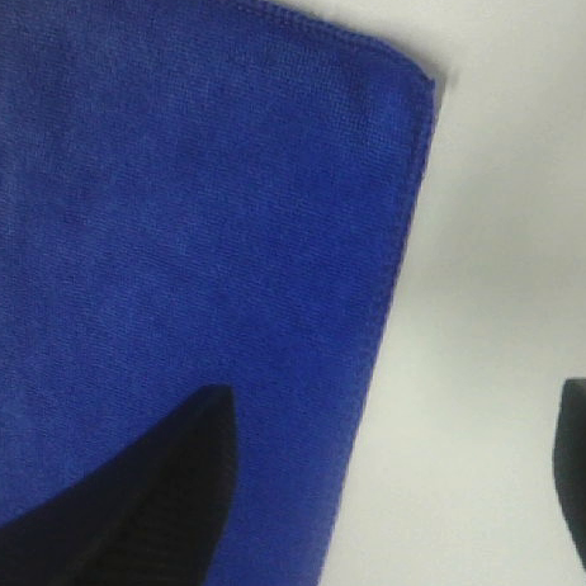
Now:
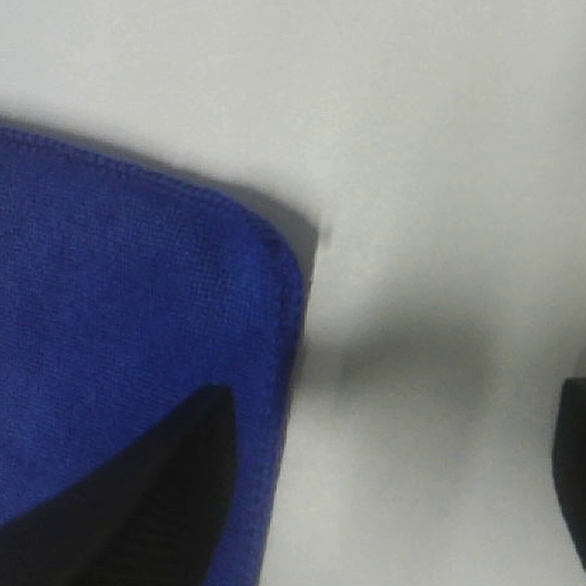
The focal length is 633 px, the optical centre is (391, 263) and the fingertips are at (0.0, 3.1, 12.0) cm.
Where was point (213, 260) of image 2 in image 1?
[358, 98]
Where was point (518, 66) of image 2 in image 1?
out of view
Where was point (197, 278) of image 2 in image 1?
[346, 112]
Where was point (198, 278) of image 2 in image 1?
[346, 112]
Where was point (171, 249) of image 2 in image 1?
[324, 87]
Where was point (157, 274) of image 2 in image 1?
[311, 108]
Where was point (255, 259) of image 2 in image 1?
[394, 96]
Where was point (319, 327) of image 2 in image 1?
[440, 157]
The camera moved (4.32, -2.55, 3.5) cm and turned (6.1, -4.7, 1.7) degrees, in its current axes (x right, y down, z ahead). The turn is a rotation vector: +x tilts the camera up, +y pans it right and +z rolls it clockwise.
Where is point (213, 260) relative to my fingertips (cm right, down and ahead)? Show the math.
Same point in image 1: (358, 98)
Lens distortion: small
Without the rotation = (358, 98) rotated by (-6.1, 4.7, -1.7) degrees = (406, 169)
Disparity in x = 406 - 213 = 193 px
Pixels from centre = 406 - 391 = 15 px
Depth = (focal length · move right - pixels from centre · move ahead) / disparity = (633 · 4.32 - 15 · 3.5) / 193 = (2734.56 - 52.5) / 193 = 2682.06 / 193 = 13.9 cm
Right of the camera = (x - centre x) · depth / focal length = (213 - 391) · 13.9 / 633 = -3.9 cm
Down from the camera = (y - centre y) · depth / focal length = (260 - 263) · 13.9 / 633 = -0.1 cm
Offset = (right, down, depth) - fingertips = (-3.9, -0.1, 13.9) - (0.0, 3.1, 12.0) = (-3.9, -3.2, 1.9) cm
Between the fingers? no
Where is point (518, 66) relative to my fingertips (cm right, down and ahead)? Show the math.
Same point in image 1: out of view, so can't triangulate
Depth by eye ≈ 12.1 cm
Right of the camera = (x - centre x) · depth / focal length = (518 - 391) · 12.1 / 633 = 2.4 cm
Down from the camera = (y - centre y) · depth / focal length = (66 - 263) · 12.1 / 633 = -3.8 cm
Offset = (right, down, depth) - fingertips = (2.4, -3.8, 12.1) - (0.0, 3.1, 12.0) = (2.4, -6.9, 0.1) cm
Between the fingers? no
